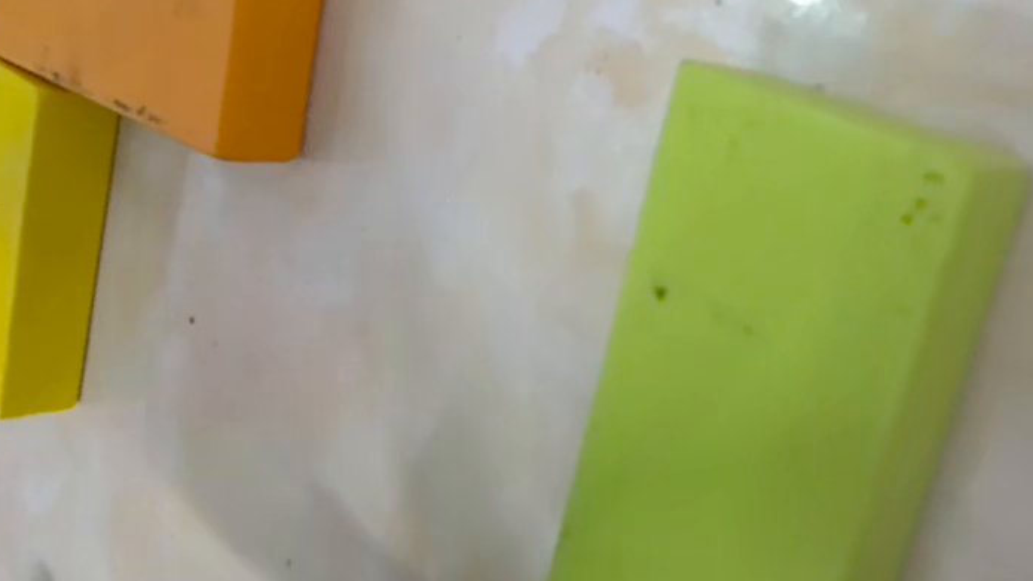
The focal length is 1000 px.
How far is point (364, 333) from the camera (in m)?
0.143
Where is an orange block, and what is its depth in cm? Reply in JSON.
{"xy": [153, 27], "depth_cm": 15.2}
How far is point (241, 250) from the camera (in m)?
0.162
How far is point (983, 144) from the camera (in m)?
0.090
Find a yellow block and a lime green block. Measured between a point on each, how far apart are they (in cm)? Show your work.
Yellow block: pixel (23, 244), depth ≈ 18.1 cm
Lime green block: pixel (772, 427), depth ≈ 8.6 cm
Gap across the image ≈ 12.4 cm
Depth gap = 18.1 − 8.6 = 9.5 cm
Distance = √(gap across the image² + depth gap²) = √(12.4² + 9.5²) = 15.6 cm
